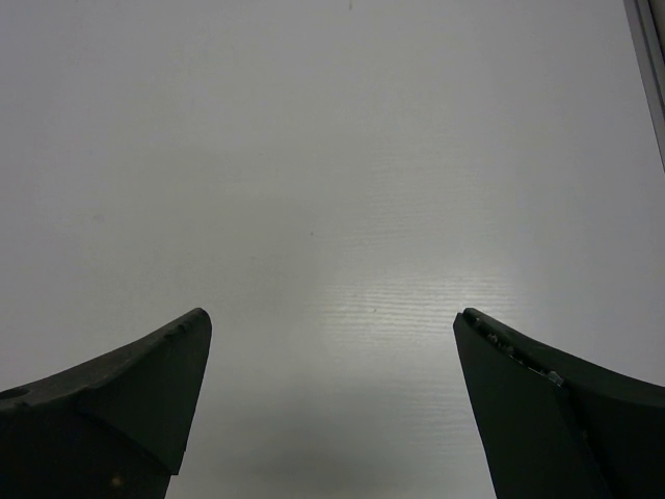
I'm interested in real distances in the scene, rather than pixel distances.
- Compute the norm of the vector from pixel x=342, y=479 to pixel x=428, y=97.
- It's about 338 millimeters.
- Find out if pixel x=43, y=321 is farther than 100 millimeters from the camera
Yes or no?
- yes
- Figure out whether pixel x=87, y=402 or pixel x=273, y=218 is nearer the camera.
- Going with pixel x=87, y=402.
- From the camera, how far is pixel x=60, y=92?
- It's about 404 millimeters away.
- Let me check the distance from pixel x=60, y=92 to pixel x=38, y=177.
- The distance is about 91 millimeters.
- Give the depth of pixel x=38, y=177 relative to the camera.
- About 383 millimeters.
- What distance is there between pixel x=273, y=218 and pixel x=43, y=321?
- Around 215 millimeters, point to point.
